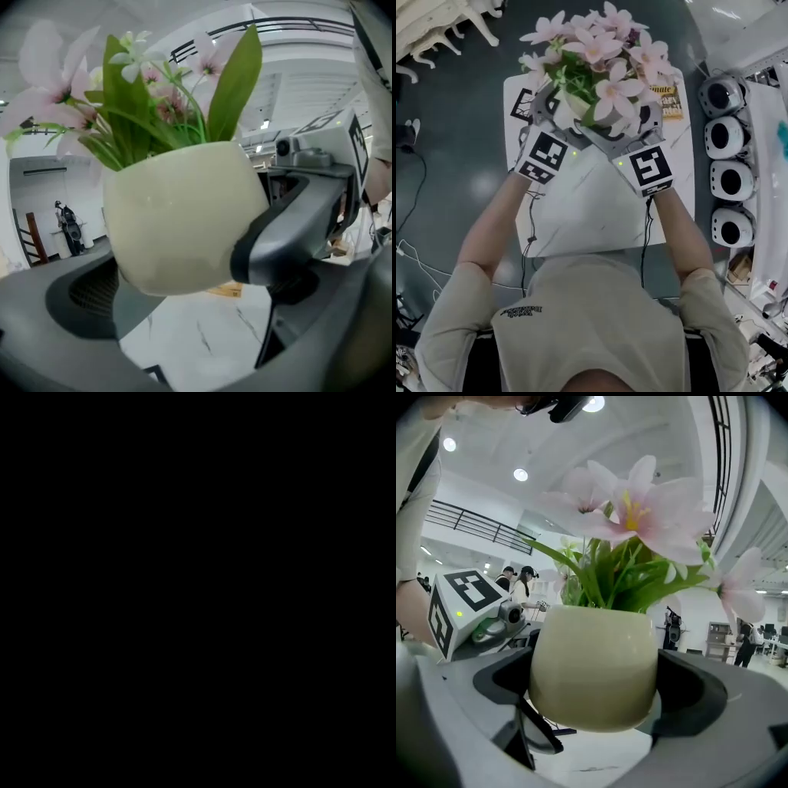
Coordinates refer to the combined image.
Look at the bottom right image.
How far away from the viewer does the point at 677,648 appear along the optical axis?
2695 mm

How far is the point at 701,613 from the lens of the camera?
2.672 m

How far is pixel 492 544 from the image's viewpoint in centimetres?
307.7

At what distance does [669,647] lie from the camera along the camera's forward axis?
265.9 cm

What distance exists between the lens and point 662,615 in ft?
10.274

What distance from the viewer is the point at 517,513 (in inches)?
143.35

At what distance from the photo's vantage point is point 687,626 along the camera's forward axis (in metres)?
2.850

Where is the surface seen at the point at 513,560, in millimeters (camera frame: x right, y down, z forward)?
(-2795, -1127, 3605)

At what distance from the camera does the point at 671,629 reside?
254.3 cm

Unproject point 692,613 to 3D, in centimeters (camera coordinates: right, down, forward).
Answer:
(307.0, 67.2, 282.3)
